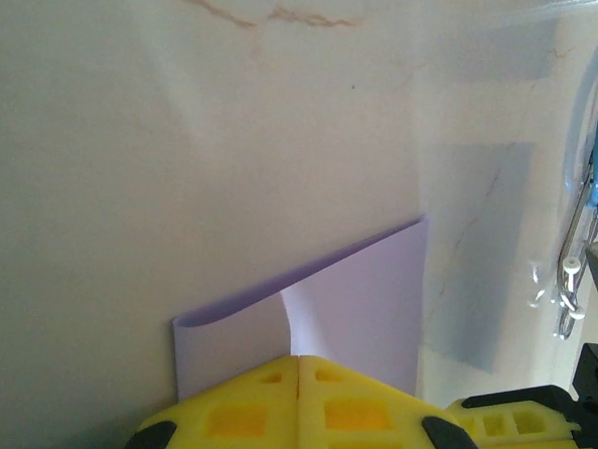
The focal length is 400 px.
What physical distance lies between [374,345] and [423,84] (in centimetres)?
8.1

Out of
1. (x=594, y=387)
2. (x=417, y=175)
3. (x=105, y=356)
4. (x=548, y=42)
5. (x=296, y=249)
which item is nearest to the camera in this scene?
(x=105, y=356)

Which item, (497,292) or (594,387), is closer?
(594,387)

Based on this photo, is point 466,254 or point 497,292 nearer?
point 466,254

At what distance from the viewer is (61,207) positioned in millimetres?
53

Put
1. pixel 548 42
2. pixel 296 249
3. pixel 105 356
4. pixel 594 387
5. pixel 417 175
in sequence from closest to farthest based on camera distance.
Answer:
pixel 105 356
pixel 296 249
pixel 417 175
pixel 594 387
pixel 548 42

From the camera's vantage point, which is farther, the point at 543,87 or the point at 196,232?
the point at 543,87

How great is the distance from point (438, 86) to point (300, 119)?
66mm

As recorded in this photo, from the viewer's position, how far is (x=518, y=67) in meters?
0.18

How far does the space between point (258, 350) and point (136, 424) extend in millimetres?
28

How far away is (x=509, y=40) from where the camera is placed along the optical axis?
166 mm

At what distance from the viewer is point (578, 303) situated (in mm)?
380

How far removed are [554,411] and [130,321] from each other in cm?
15.7

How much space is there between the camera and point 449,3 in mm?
123

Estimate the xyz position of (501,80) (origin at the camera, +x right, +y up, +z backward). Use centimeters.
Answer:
(8.5, 6.1, -16.7)

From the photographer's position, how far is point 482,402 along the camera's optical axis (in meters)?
0.16

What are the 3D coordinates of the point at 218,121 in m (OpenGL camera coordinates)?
(-0.014, 0.018, -0.069)

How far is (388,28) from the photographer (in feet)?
0.33

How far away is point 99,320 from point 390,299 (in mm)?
90

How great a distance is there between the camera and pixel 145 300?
0.06 metres

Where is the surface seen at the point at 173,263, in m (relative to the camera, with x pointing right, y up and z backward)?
(-0.021, -0.007, -0.067)

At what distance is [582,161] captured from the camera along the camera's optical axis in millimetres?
339
